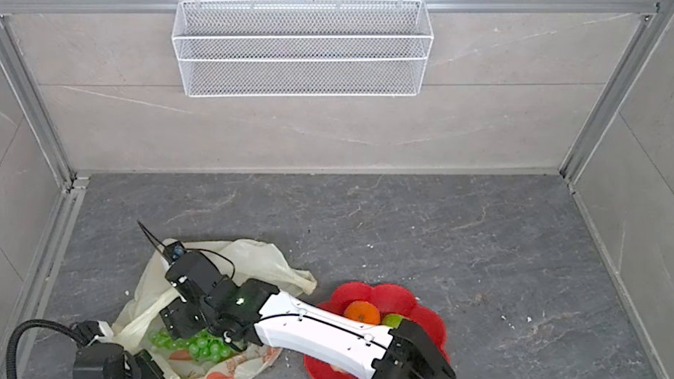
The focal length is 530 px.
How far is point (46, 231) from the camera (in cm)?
119.2
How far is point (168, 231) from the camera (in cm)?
112.4
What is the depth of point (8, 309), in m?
1.053
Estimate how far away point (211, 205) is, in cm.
117.4
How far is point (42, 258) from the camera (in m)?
1.137
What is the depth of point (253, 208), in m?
1.165
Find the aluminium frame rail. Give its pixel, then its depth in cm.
(74, 185), 123.9 cm
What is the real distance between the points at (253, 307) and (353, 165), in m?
0.632
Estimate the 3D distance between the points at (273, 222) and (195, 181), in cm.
22.0
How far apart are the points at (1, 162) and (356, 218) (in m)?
0.716
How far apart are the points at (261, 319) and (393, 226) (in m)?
0.528
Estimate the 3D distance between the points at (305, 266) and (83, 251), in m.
0.459
